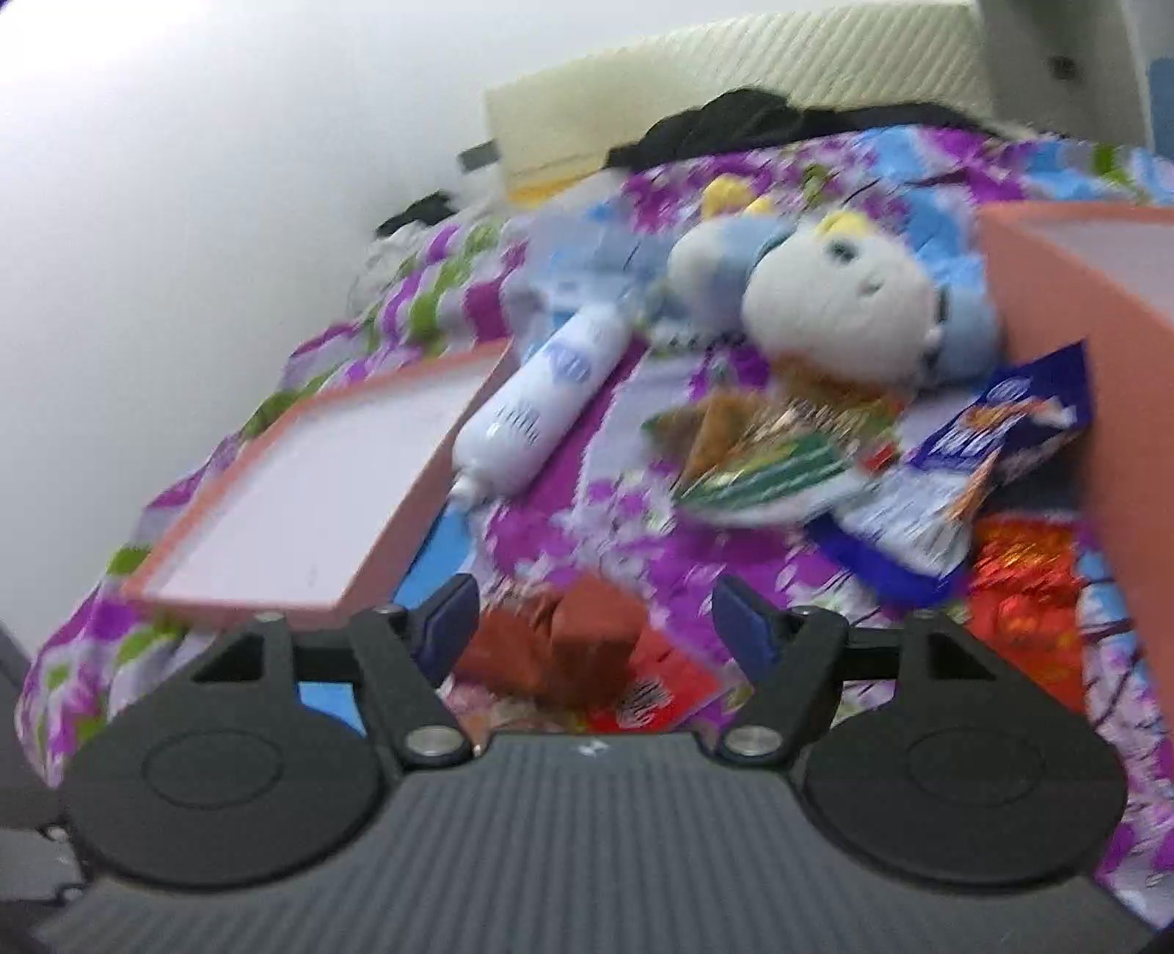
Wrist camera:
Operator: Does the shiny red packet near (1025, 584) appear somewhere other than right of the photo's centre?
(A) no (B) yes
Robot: A
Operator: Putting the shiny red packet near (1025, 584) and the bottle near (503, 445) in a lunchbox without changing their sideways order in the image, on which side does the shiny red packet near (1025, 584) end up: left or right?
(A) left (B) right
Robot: B
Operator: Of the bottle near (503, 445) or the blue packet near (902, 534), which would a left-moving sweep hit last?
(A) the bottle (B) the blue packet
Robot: A
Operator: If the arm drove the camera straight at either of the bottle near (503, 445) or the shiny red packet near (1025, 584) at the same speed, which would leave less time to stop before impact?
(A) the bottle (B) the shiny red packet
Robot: B
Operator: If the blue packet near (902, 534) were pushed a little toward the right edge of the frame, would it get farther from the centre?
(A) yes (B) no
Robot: A
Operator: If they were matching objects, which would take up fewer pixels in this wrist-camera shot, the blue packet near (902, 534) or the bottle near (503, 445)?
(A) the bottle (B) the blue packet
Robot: A
